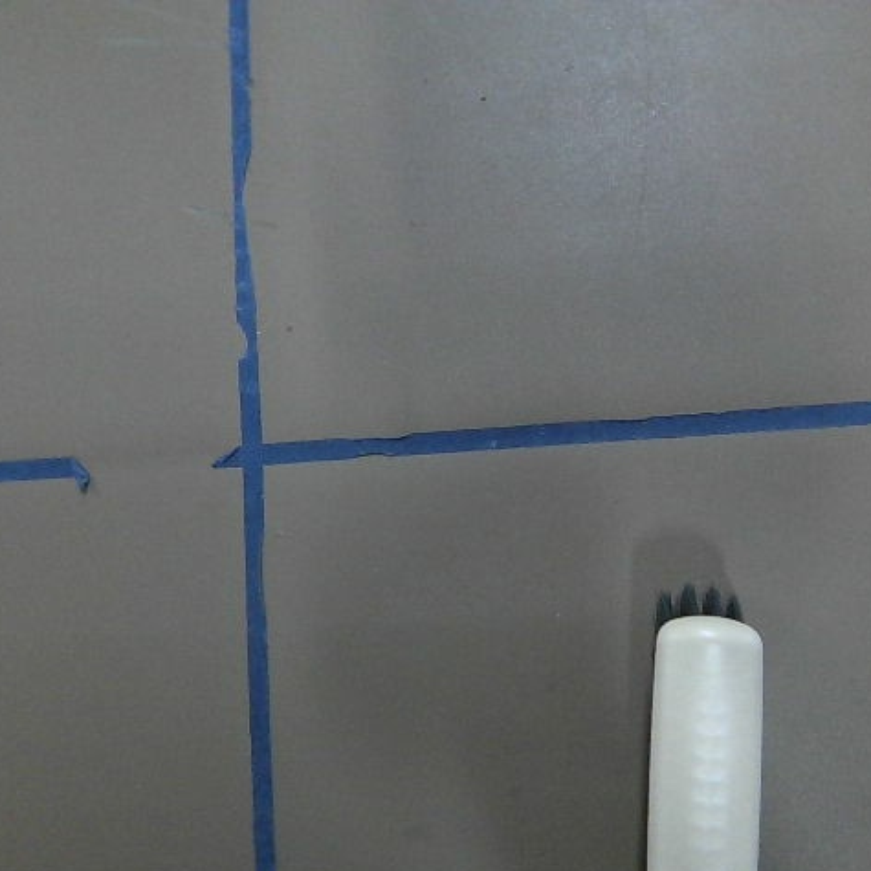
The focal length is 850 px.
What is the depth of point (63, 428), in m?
0.404
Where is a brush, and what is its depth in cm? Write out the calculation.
Location: (708, 655)
Opposite edges: (652, 731), (760, 735)
Span in the image = √((760 - 652)² + (735 - 731)²) = 108 px
Actual span ≈ 3.9 cm
Depth = focal length × actual span / span in the image = 850 × 3.9 / 108 = 30.7 cm
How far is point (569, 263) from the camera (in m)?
0.379
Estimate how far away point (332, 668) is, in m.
0.383
